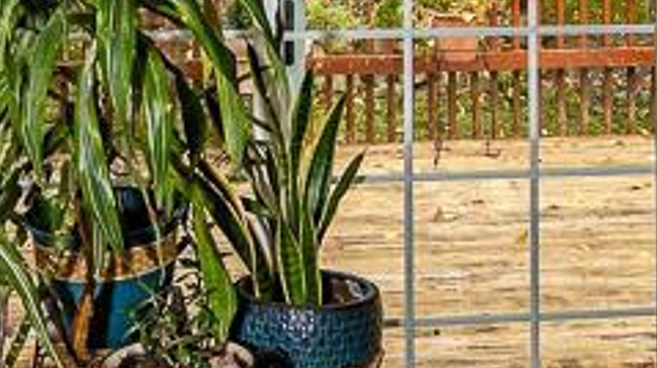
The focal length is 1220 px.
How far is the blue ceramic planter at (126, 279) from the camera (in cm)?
228.3
